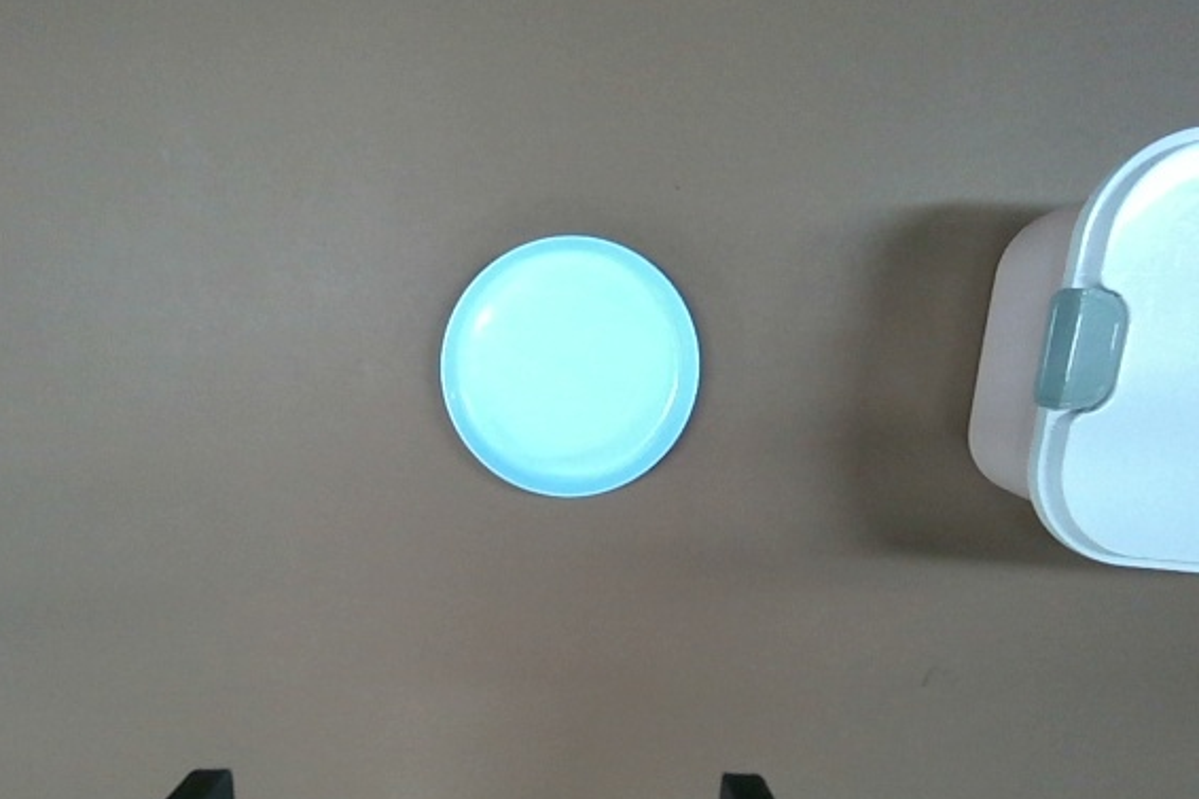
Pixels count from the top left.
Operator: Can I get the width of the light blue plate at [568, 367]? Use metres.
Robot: About 0.187 m, judging by the image.
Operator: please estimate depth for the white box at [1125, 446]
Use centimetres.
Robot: Maybe 45.3 cm.
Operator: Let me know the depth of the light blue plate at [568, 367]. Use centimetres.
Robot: 60.0 cm, roughly.
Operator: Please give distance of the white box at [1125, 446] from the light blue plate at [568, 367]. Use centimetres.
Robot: roughly 34.4 cm
